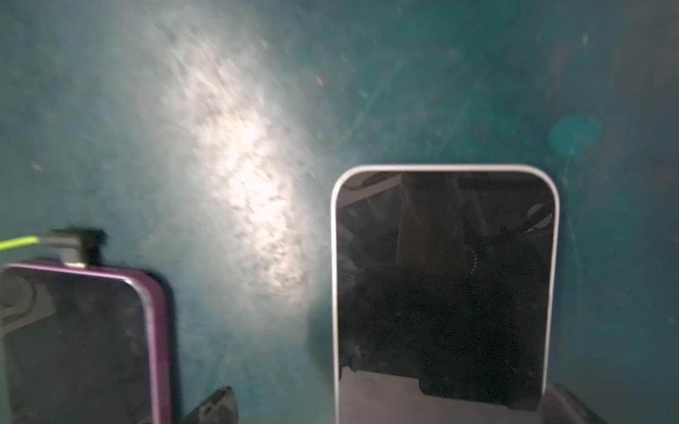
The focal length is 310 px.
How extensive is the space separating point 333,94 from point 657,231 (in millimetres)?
117

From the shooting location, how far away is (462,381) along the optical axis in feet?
0.348

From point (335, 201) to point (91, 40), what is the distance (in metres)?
0.109

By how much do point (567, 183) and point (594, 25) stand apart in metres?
0.046

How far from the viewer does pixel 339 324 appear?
0.117 metres

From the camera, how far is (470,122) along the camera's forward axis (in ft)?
0.332

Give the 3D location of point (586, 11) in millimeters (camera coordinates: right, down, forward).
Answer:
(77, -58, 90)

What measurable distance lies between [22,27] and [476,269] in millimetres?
192

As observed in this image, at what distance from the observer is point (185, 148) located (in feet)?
0.422

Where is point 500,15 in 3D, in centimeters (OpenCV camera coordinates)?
(5.2, -5.9, 9.7)

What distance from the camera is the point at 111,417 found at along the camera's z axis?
0.472 feet

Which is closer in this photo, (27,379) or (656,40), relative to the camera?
(656,40)

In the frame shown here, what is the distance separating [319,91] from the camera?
0.114 m

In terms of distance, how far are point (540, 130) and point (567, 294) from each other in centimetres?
5.3

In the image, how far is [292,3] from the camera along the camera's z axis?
11.4 centimetres

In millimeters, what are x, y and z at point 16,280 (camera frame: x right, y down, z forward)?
(-133, 28, 148)

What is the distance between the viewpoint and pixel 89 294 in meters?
0.140

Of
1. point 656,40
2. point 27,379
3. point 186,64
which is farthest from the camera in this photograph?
point 27,379

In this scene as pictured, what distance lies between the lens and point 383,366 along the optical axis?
0.114 meters

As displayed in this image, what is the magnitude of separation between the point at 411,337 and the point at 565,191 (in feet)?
0.233

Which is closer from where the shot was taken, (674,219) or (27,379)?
(674,219)

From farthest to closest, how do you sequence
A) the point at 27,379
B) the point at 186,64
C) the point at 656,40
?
the point at 27,379 → the point at 186,64 → the point at 656,40

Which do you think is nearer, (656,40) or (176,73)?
(656,40)
